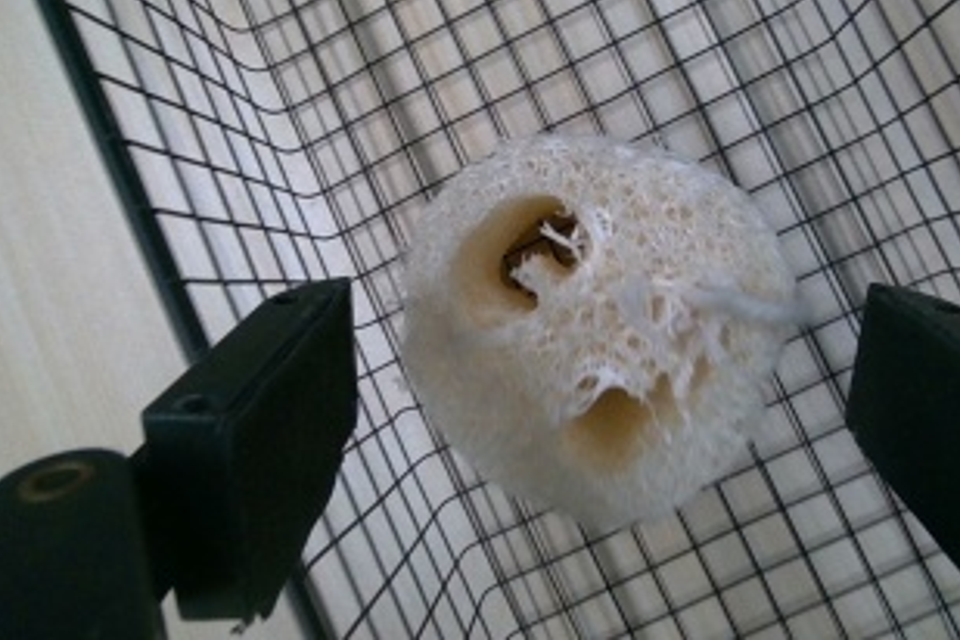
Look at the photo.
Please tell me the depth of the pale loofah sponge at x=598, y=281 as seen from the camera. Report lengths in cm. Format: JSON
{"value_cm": 10.1}
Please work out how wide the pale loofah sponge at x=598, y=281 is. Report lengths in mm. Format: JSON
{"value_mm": 57}
